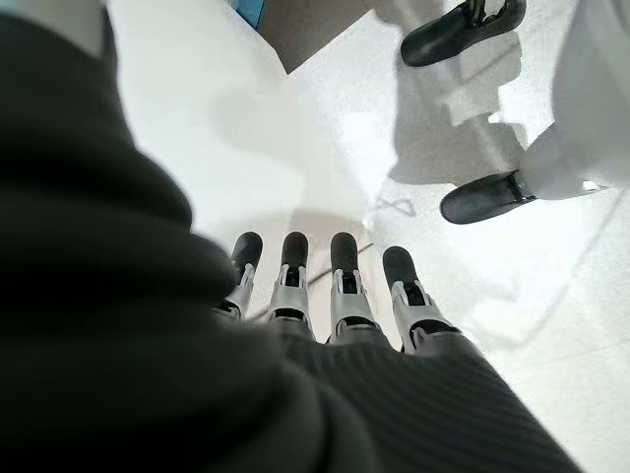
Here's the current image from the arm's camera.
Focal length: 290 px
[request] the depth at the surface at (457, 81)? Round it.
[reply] Around 20 in.
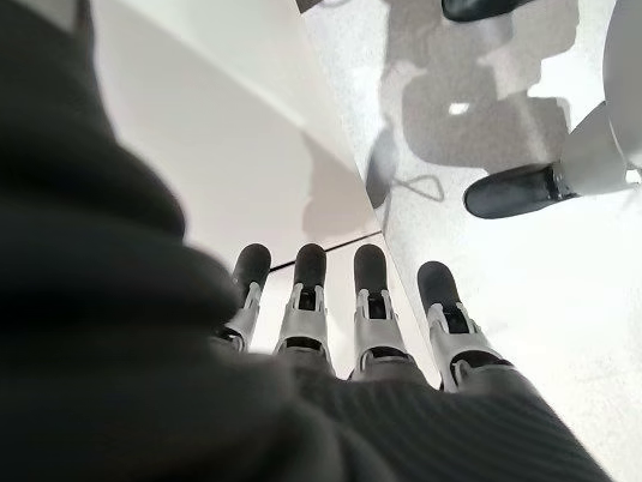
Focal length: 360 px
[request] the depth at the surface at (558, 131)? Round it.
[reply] Around 20 in.
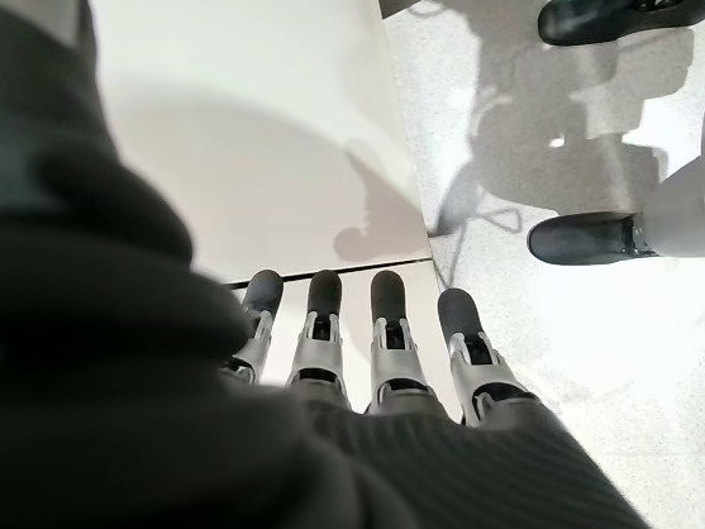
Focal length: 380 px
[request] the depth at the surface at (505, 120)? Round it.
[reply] Around 22 in.
